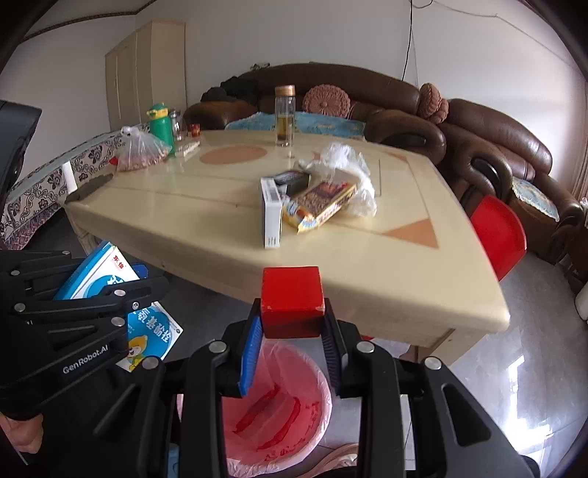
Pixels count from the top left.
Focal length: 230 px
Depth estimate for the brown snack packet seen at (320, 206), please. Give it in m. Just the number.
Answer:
0.327
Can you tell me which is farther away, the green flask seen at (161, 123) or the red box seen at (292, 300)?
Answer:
green flask
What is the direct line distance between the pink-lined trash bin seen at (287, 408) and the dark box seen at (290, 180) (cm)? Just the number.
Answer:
54.9
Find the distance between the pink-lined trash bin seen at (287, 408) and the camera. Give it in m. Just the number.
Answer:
0.485
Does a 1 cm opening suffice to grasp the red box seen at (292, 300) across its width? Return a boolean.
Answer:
False
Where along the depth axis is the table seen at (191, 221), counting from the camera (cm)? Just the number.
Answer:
34.5
